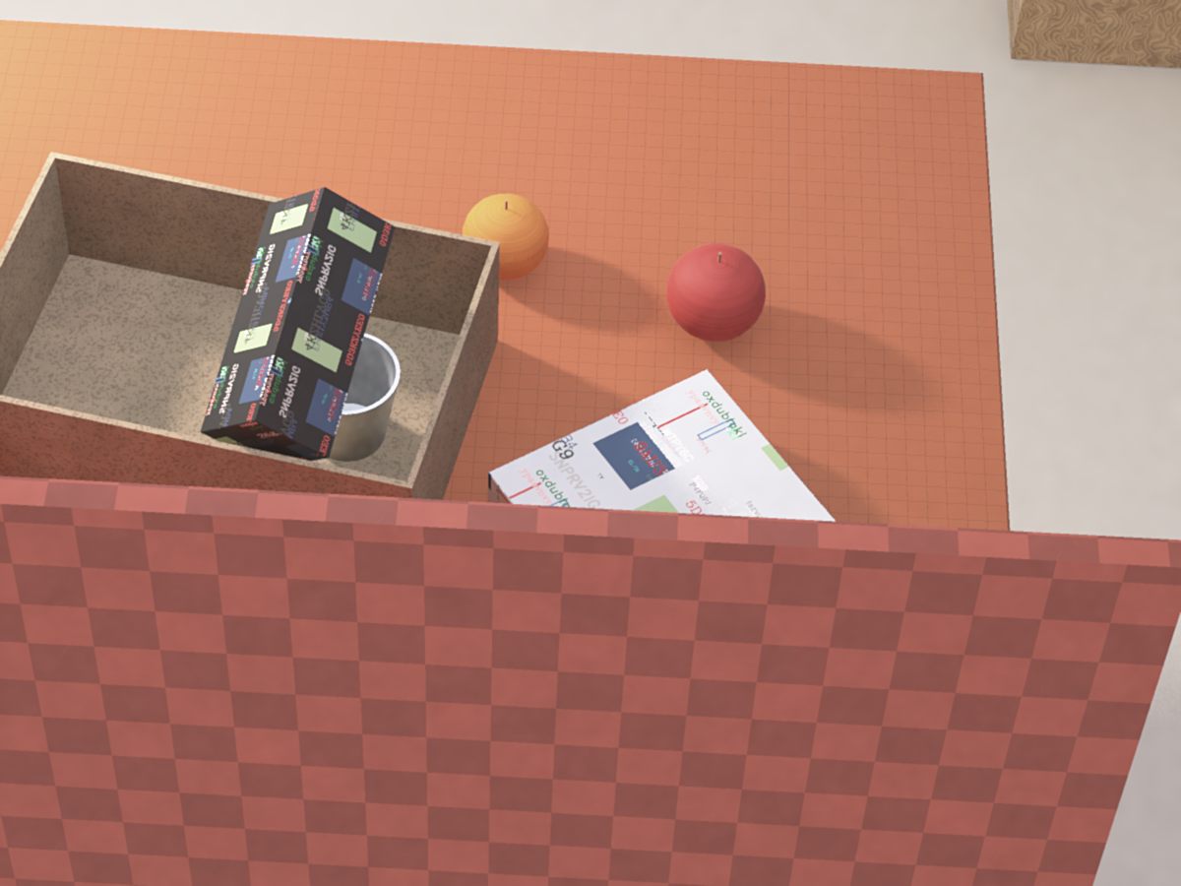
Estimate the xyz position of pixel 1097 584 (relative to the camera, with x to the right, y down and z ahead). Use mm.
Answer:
(293, 82, 1729)

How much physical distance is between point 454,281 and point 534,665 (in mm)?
688

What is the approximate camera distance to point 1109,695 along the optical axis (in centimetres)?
181.6

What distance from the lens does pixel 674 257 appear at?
2563 millimetres

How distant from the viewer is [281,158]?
2.621m

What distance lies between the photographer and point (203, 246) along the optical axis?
248.8 centimetres

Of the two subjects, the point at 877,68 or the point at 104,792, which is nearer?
the point at 104,792

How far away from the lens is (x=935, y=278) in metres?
2.559

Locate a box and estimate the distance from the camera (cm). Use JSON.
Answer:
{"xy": [299, 326], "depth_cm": 227.2}

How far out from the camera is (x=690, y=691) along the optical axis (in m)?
1.831

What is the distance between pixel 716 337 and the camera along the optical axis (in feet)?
8.112

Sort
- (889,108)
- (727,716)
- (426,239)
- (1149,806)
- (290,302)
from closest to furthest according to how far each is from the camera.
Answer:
1. (727,716)
2. (290,302)
3. (426,239)
4. (889,108)
5. (1149,806)

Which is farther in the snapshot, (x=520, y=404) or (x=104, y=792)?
(x=520, y=404)

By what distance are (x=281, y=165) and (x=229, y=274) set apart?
15.2cm

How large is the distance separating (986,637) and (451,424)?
2.260ft

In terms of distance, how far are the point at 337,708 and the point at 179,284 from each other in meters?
0.748

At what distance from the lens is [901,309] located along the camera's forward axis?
253.5 cm

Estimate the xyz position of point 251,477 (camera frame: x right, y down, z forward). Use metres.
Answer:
(-0.259, 0.027, 2.282)
